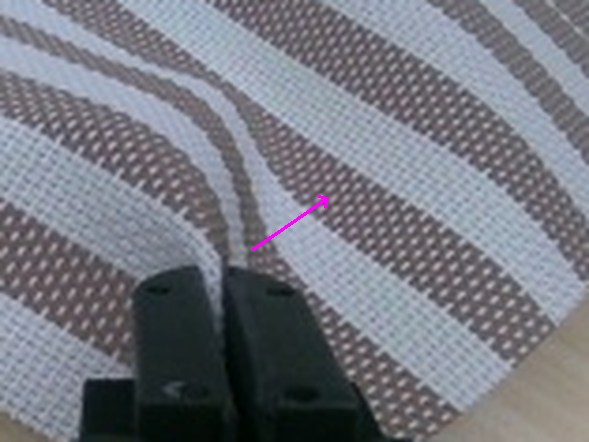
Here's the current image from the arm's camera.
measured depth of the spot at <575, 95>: 20 cm.
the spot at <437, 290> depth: 15 cm.
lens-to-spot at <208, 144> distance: 16 cm.
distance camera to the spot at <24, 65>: 16 cm.
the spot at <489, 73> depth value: 19 cm.
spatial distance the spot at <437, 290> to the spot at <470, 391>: 2 cm.
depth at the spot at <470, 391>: 14 cm.
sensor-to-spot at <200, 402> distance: 8 cm.
